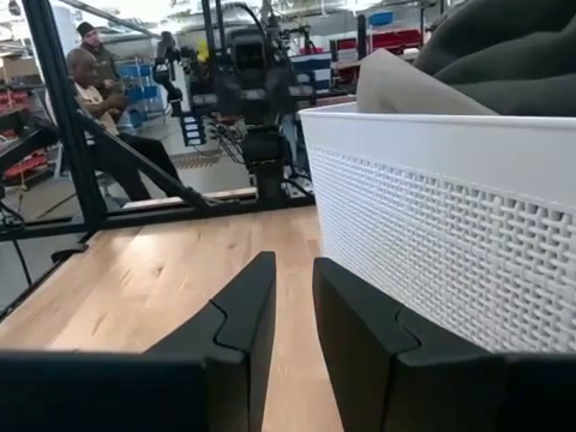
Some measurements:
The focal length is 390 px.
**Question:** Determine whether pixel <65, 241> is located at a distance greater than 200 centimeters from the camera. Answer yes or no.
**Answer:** No.

